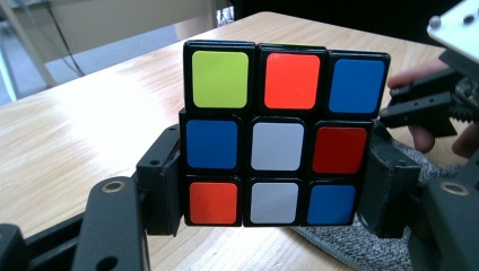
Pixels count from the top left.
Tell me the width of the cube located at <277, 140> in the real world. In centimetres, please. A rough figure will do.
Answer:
6 cm
